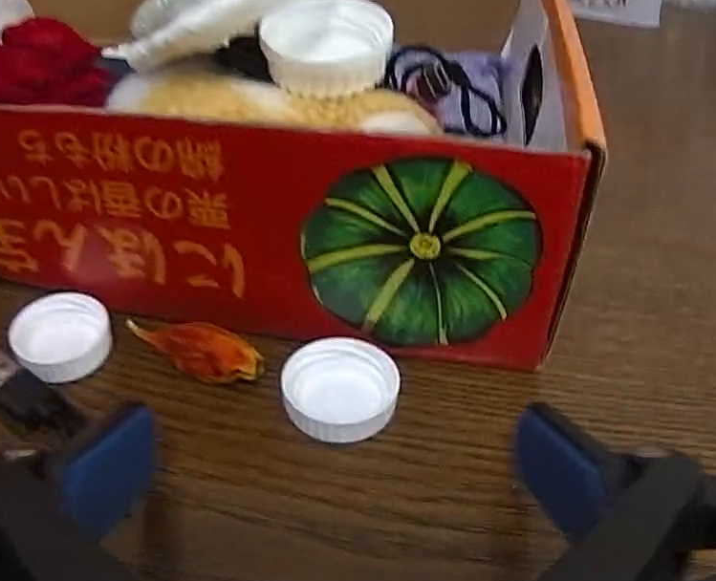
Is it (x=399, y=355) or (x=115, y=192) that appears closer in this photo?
(x=115, y=192)

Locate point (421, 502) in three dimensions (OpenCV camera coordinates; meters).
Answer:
(0.015, 0.050, 0.162)

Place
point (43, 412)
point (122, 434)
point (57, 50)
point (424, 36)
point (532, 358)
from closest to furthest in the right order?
point (122, 434) → point (43, 412) → point (532, 358) → point (57, 50) → point (424, 36)

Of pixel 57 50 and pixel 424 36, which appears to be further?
pixel 424 36

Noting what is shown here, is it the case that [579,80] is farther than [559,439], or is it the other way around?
[579,80]

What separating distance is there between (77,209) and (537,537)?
14.4cm

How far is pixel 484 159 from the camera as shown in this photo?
0.153m

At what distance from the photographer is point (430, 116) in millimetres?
209

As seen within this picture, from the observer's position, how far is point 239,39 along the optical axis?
0.219 meters

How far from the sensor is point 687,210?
0.267 metres

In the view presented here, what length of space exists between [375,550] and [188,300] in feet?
0.290

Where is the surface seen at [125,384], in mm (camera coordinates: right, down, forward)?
(-63, 26, 187)

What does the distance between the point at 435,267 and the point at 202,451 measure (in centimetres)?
7.4

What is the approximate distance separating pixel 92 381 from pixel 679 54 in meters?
0.418

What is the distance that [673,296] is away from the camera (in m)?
0.223

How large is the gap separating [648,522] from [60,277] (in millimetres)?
179

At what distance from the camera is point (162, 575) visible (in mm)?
144

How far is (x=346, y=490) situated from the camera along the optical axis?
164 millimetres

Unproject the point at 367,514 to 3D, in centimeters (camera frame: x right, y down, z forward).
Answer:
(0.2, 5.2, 15.9)

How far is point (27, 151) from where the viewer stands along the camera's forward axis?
0.172 m

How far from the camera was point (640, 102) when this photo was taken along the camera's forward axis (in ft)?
1.165

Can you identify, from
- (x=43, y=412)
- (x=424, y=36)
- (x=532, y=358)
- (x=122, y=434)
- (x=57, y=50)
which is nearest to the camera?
(x=122, y=434)
